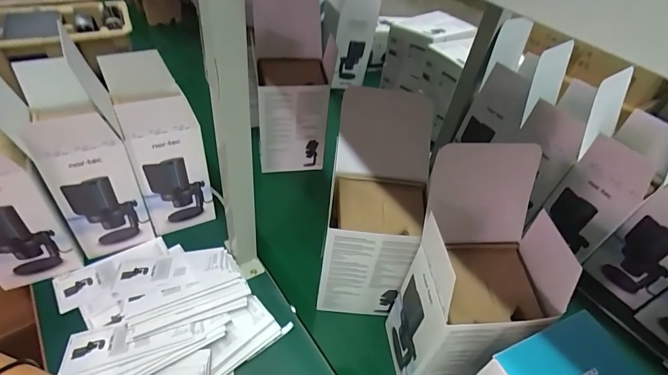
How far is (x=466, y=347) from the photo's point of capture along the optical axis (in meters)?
0.476

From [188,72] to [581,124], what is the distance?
136.4 cm

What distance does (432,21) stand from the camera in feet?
3.558

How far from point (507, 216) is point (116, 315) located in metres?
0.613

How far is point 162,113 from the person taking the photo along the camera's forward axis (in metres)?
0.576

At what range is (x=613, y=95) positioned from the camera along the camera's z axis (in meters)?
0.621

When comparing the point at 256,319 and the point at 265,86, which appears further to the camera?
the point at 265,86

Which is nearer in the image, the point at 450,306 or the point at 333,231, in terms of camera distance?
the point at 450,306

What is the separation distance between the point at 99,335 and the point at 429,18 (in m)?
1.121

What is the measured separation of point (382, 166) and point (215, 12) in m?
0.432

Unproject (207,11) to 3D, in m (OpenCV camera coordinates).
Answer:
(-0.137, -0.191, 0.410)

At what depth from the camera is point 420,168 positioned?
0.728 meters

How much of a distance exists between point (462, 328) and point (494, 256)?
12.9 cm

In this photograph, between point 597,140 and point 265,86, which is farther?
point 265,86

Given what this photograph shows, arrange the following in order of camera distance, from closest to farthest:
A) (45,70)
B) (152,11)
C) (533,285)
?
(533,285) < (45,70) < (152,11)

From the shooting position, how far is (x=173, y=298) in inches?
24.05

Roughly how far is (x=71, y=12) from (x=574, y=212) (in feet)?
3.107

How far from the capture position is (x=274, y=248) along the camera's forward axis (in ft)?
2.712

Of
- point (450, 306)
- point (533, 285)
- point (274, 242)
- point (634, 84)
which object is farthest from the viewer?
point (634, 84)

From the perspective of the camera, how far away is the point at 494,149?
0.452m

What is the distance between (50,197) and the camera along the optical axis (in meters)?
0.557

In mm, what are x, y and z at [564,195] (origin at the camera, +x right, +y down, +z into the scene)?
(420, 15, 688)

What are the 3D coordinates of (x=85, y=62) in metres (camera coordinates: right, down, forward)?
(-0.389, -0.195, 0.589)
